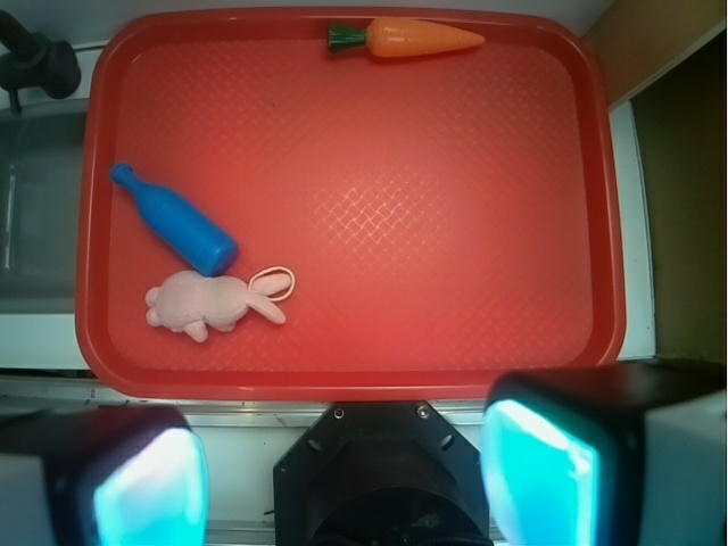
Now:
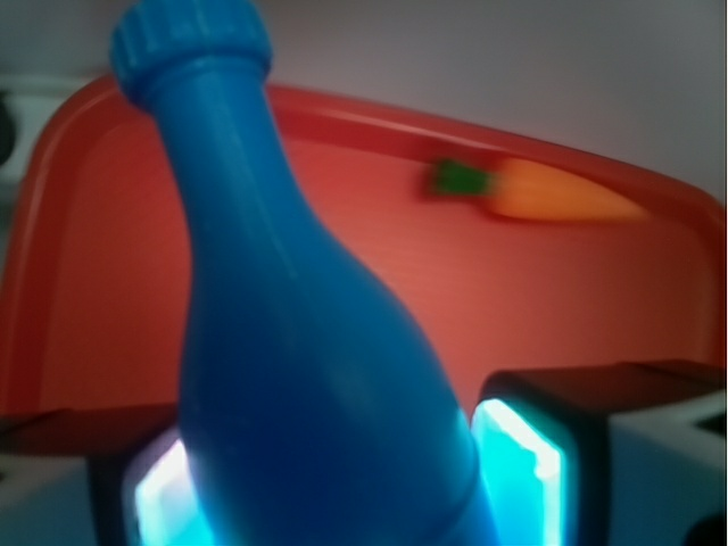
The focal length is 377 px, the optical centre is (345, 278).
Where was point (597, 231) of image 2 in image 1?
[456, 58]
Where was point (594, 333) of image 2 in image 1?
[465, 123]
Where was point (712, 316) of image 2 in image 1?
[571, 103]
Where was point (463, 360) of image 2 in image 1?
[371, 151]
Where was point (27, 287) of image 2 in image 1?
[98, 148]
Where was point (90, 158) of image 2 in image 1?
[125, 75]
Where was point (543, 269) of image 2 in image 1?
[418, 87]
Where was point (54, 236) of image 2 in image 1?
[110, 120]
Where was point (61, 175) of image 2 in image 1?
[110, 85]
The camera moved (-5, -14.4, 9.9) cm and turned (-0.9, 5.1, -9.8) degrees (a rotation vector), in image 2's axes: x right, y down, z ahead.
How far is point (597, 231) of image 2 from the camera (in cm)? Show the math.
Match in image 1: (456, 58)
Lens distortion: too large to triangulate
Depth by eye ≈ 20.8 cm
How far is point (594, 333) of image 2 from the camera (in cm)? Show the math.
Match in image 1: (465, 123)
Lens distortion: too large to triangulate
Depth by eye ≈ 20.4 cm
